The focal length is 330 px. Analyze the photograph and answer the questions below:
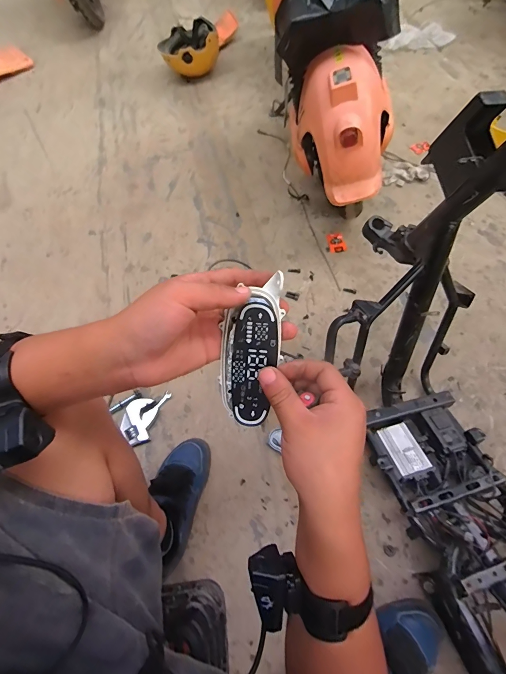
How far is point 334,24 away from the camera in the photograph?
707mm

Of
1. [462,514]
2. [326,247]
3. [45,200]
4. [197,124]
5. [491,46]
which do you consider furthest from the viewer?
[491,46]

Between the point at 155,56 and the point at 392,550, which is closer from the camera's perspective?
the point at 392,550

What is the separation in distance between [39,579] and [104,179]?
126.5 centimetres

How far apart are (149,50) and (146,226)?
1.307 metres

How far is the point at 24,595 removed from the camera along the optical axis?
30.7 cm

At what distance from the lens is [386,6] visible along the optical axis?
0.669m

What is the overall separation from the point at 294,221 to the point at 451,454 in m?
0.787

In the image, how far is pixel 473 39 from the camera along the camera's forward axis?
158.8cm

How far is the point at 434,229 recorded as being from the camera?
1.743 feet

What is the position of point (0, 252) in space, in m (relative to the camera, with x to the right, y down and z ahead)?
(-0.817, -0.275, 1.071)

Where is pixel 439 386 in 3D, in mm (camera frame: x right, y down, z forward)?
(459, 122, 815)

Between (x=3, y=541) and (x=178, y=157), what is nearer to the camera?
(x=3, y=541)

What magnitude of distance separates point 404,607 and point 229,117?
1.638 meters

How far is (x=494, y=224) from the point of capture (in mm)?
1061

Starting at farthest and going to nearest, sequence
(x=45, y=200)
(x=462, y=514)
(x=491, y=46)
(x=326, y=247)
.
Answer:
(x=491, y=46) → (x=45, y=200) → (x=326, y=247) → (x=462, y=514)

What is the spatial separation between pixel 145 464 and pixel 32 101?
5.534 ft

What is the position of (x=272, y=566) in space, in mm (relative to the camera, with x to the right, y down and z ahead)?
(17, 201, 291)

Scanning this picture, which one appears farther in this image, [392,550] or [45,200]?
[45,200]

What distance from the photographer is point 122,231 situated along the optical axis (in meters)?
1.100

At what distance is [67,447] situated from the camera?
31.8 centimetres

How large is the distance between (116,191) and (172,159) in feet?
0.807

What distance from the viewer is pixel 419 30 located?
1.603 metres
